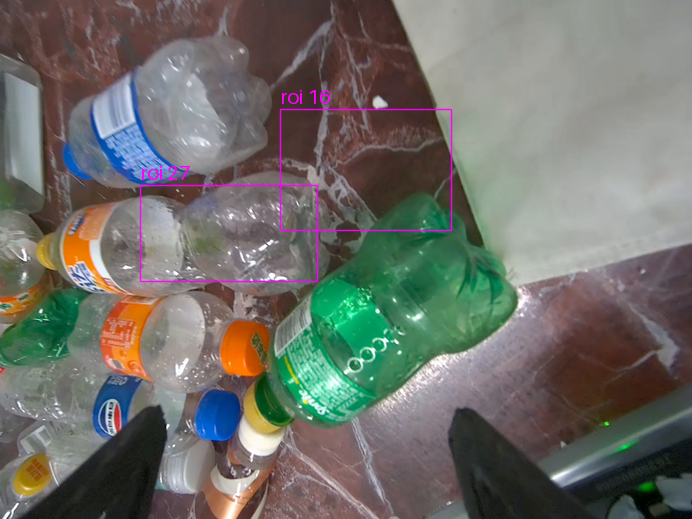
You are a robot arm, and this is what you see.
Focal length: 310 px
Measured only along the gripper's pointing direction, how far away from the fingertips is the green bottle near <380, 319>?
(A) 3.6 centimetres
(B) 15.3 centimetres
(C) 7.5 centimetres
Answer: A
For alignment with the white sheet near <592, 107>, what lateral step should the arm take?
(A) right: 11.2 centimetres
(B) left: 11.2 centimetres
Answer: A
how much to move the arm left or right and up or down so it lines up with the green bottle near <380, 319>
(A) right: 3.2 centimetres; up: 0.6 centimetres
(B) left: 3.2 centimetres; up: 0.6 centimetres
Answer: A
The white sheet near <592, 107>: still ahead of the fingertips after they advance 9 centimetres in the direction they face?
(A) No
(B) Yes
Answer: A
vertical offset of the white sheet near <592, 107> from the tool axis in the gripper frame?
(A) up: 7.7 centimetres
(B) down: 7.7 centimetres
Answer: A
